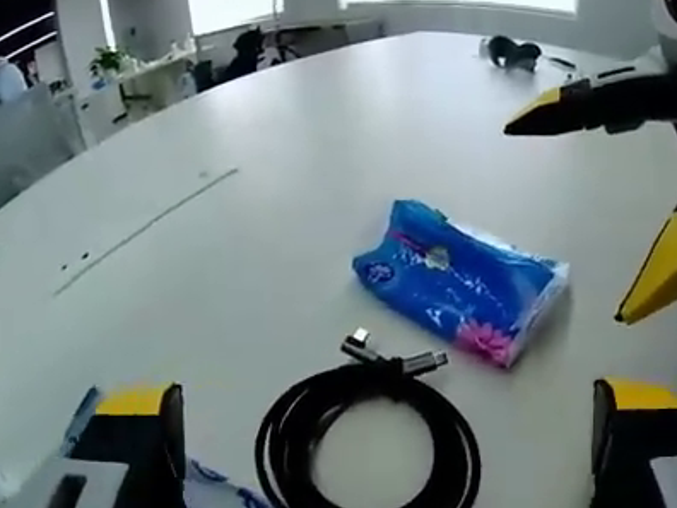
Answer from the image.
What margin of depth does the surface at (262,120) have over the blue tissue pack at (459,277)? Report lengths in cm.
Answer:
The surface at (262,120) sits 37.3 centimeters further back.
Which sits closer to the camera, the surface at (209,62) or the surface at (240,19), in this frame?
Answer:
The surface at (209,62) is closer to the camera.
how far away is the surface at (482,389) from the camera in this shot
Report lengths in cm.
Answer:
The depth is 18.7 centimeters.
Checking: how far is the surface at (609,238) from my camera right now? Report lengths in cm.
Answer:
26.2 centimeters or so.
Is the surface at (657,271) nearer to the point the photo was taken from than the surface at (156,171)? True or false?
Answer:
True.
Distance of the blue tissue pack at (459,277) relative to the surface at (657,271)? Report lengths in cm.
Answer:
~15.1 centimeters
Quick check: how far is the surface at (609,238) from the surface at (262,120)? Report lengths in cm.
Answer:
Around 56.7 centimeters, point to point.
